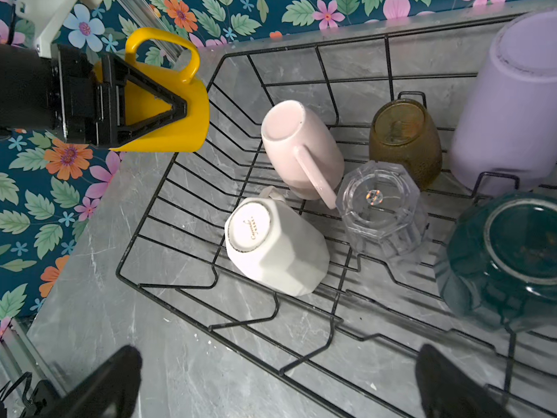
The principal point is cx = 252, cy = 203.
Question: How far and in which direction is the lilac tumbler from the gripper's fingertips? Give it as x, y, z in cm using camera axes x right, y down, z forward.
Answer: (17.5, -13.9, 8.1)

